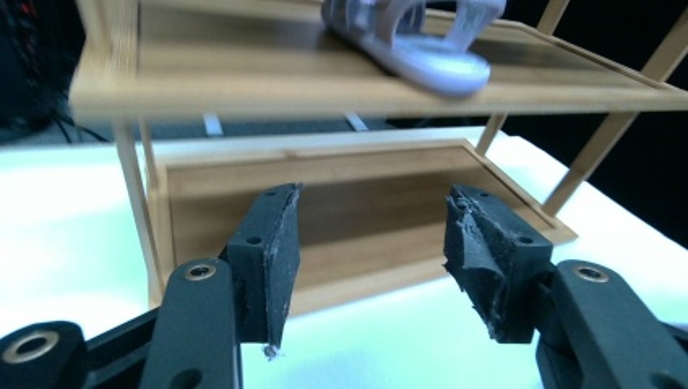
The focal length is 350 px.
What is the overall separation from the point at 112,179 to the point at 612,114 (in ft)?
1.72

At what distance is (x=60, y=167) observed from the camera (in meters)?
0.36

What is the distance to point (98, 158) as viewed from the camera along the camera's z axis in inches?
14.96

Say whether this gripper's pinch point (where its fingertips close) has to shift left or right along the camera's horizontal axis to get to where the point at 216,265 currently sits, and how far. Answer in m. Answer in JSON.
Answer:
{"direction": "left", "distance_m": 0.036}

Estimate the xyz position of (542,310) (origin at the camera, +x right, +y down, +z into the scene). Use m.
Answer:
(0.042, 0.024, 0.073)

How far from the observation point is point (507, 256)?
7.6 cm

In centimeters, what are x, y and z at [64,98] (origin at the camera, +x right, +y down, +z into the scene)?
(-124.3, -42.8, 155.6)

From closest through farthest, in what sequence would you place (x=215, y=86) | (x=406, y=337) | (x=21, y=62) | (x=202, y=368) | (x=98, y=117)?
(x=202, y=368) → (x=98, y=117) → (x=215, y=86) → (x=406, y=337) → (x=21, y=62)

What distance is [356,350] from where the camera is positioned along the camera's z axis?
269 mm

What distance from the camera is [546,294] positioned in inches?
2.80

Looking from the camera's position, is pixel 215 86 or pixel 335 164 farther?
pixel 335 164

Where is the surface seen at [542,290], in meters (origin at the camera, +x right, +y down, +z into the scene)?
(0.041, 0.020, 0.072)

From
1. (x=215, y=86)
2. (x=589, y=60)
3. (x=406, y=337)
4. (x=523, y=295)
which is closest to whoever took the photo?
(x=523, y=295)

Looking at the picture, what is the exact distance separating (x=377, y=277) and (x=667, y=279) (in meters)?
0.36

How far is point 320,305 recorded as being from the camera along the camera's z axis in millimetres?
288

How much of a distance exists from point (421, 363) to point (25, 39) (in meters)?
1.93

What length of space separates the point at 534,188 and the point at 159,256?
0.49 meters

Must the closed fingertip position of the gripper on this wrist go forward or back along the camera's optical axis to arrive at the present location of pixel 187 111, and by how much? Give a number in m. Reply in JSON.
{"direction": "forward", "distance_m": 0.027}

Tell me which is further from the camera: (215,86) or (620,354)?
(215,86)

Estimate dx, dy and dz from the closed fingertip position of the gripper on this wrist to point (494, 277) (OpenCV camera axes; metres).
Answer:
(0.024, 0.013, -0.033)

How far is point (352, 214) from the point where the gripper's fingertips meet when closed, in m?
0.27

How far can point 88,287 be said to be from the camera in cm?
26.5

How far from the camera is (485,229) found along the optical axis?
0.09 meters

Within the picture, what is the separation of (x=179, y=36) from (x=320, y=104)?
97 mm

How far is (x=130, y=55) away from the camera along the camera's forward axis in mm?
154

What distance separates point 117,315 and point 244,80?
206 millimetres

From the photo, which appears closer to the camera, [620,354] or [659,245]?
[620,354]
